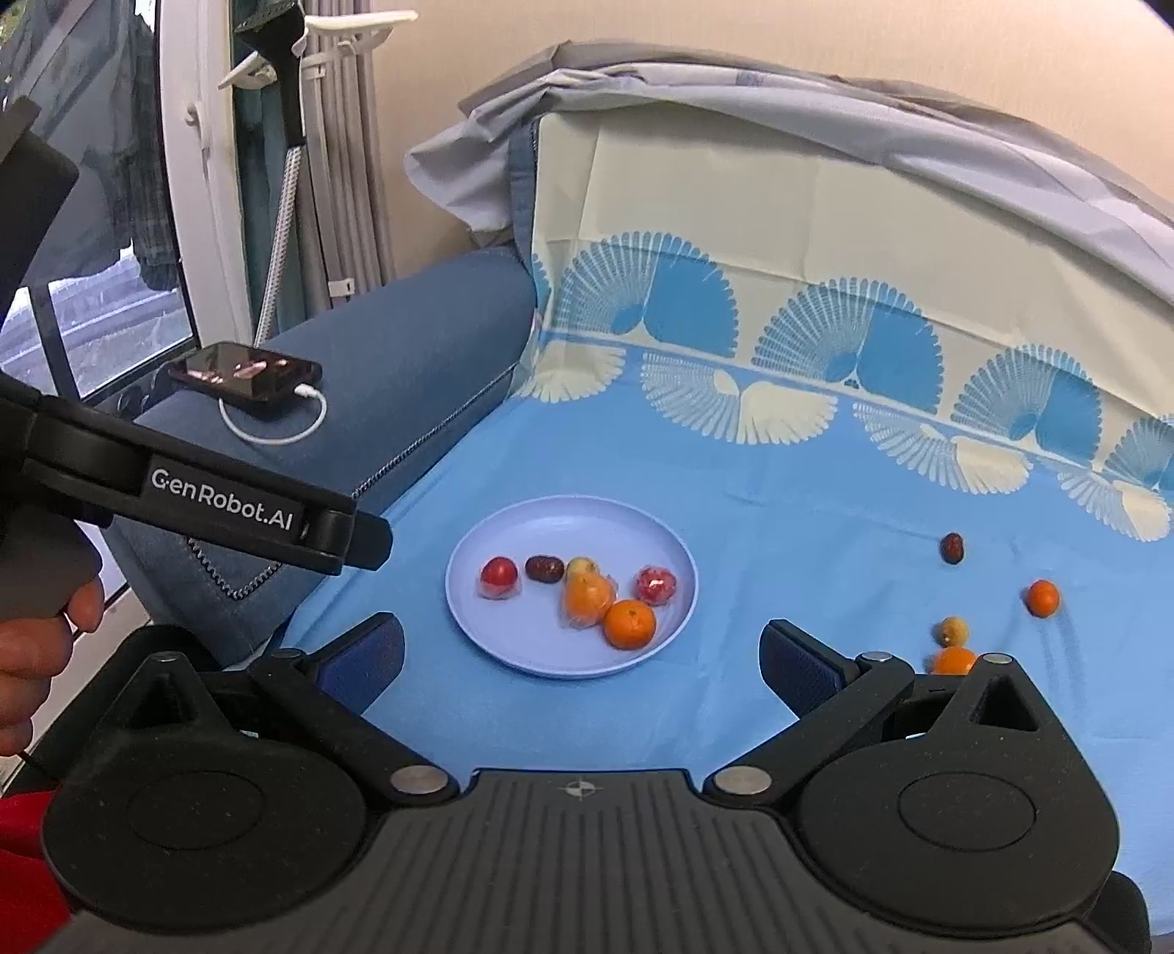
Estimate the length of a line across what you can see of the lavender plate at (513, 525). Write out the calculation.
Physical size ≈ 19.8 cm
Opposite edges: (445, 587), (698, 587)
Size in the image = 698 - 445 = 253 px
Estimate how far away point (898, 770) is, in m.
0.054
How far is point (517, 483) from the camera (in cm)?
56.7
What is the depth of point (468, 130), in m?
0.679
